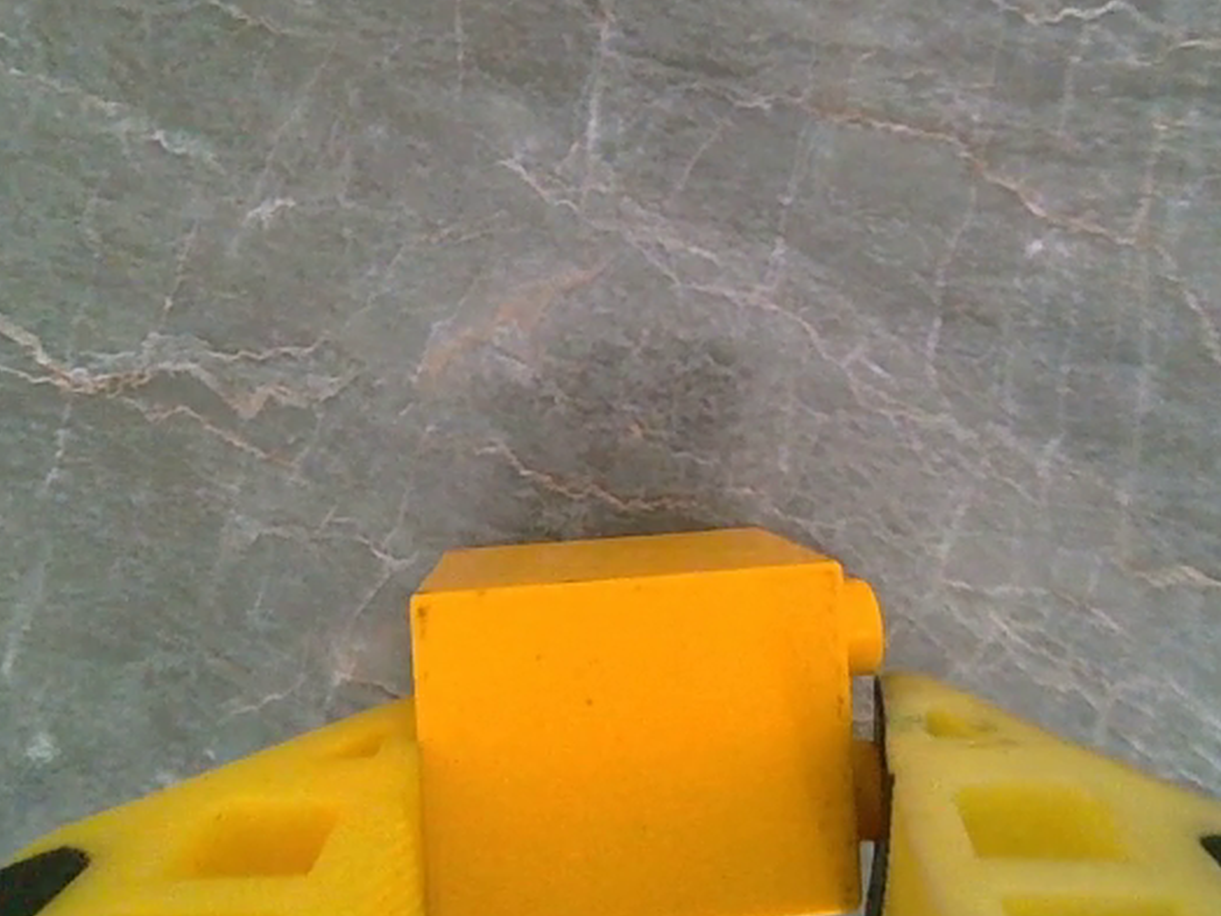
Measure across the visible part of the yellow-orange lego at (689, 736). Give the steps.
Physical size: about 3.6 cm
Edges: (420, 755), (848, 725)
Apparent size = sqrt((848 - 420)^2 + (755 - 725)^2) = 429 px
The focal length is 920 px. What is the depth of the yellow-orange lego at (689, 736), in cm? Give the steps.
Distance = focal length * physical size / apparent size = 920 * 3.6 / 429 = 7.7 cm
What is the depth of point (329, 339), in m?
0.12
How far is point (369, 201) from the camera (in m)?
0.12
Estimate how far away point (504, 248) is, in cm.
11.7
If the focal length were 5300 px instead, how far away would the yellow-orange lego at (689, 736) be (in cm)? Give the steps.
Distance = focal length * physical size / apparent size = 5300 * 3.6 / 429 = 44.5 cm
